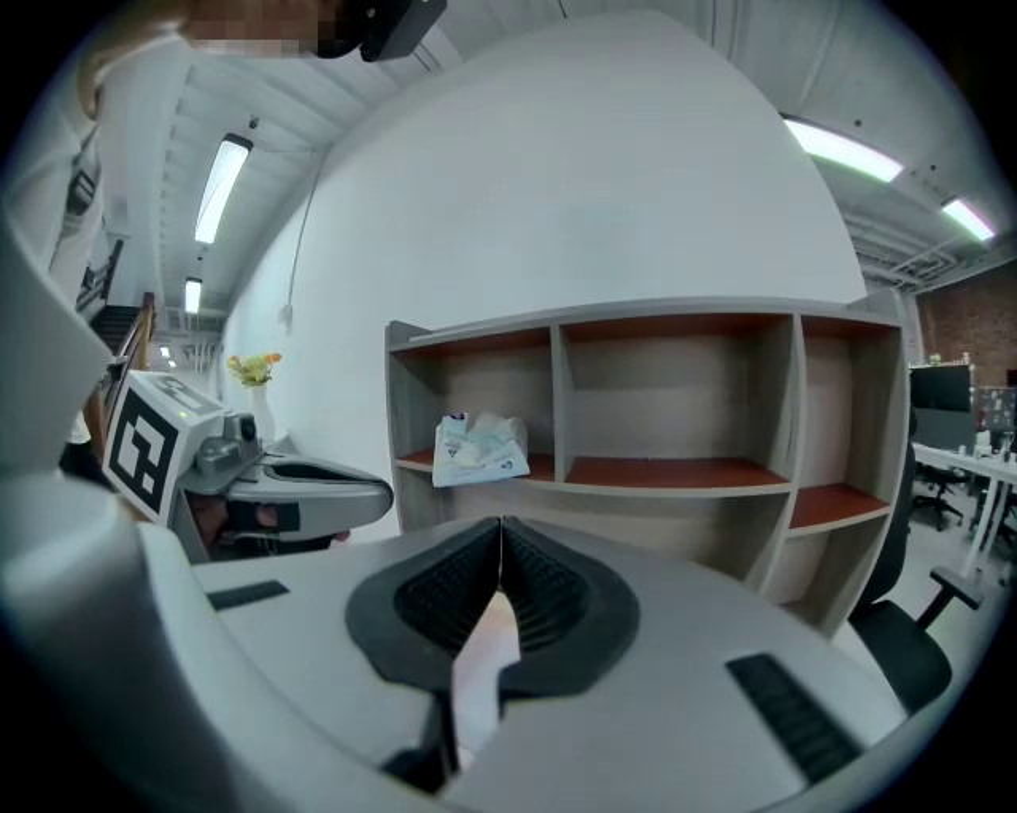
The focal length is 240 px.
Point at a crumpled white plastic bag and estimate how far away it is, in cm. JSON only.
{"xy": [477, 450], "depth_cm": 34.1}
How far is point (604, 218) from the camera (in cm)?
36.5
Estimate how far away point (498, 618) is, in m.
0.377
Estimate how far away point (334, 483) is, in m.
0.132
